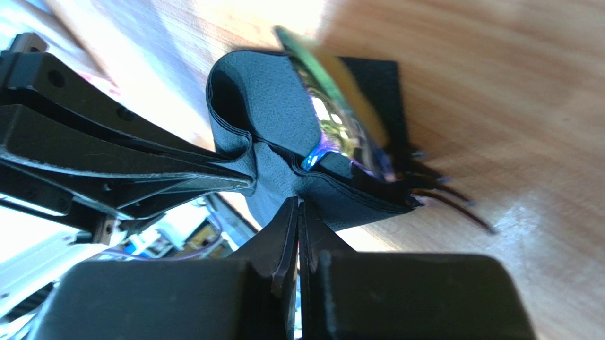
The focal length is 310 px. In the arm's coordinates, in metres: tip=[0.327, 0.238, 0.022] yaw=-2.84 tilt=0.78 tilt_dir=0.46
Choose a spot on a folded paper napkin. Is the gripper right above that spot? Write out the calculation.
Folded paper napkin: pixel (270, 113)
Going straight down, the gripper lands at: (312, 189)
Error right in the image: about -0.018 m
Error up in the image: about 0.046 m
Image right, in the arm's axes = (cos(yaw), sin(yaw)) = (cos(-2.84), sin(-2.84)) = (-0.955, -0.297)
Image up, in the arm's axes = (-sin(yaw), cos(yaw)) = (0.297, -0.955)
Move = error right * image right + error up * image up = -0.018 * (-0.955, -0.297) + 0.046 * (0.297, -0.955) = (0.031, -0.039) m
Goal = tip + move = (0.327, 0.238) + (0.031, -0.039) = (0.358, 0.199) m
Length of the move = sqrt(0.031^2 + (-0.039)^2) = 0.050 m
Lined up (within 0.02 m)? 0.050 >= 0.02, so no
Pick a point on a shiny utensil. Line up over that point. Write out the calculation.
Shiny utensil: pixel (339, 123)
Going straight down, the gripper lands at: (312, 189)
Error right in the image: about 0.015 m
Error up in the image: about 0.066 m
Image right, in the arm's axes = (cos(yaw), sin(yaw)) = (cos(-2.84), sin(-2.84)) = (-0.955, -0.297)
Image up, in the arm's axes = (-sin(yaw), cos(yaw)) = (0.297, -0.955)
Move = error right * image right + error up * image up = 0.015 * (-0.955, -0.297) + 0.066 * (0.297, -0.955) = (0.005, -0.067) m
Goal = tip + move = (0.327, 0.238) + (0.005, -0.067) = (0.332, 0.171) m
Length of the move = sqrt(0.005^2 + (-0.067)^2) = 0.067 m
Already lined up (within 0.02 m)? 0.067 >= 0.02, so no
